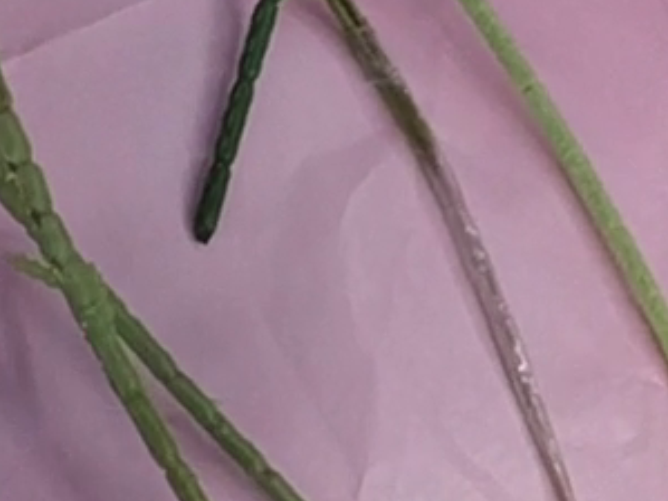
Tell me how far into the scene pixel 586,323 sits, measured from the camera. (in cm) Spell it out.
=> Nineteen centimetres.
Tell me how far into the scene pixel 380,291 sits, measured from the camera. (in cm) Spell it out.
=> Seventeen centimetres.
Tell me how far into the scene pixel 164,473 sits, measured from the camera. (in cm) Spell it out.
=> Fourteen centimetres.
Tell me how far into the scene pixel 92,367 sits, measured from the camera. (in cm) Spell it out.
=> Fourteen centimetres.
